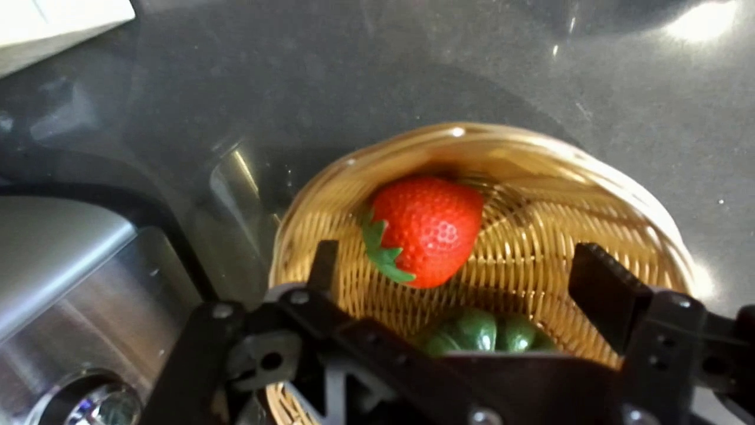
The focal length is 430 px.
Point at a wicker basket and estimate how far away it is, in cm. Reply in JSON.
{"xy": [564, 201], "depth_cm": 16.9}
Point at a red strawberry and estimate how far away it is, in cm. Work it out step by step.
Location: (420, 228)
Edge pixels: (404, 283), (436, 178)
Apparent span = √((436 - 404)² + (283 - 178)²) = 110 px
Physical span ≈ 4.4 cm
Depth = focal length · physical span / apparent span = 430 · 4.4 / 110 = 17.2 cm
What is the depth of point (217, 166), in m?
0.217
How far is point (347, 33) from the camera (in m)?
0.173
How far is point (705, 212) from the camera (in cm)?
18.1
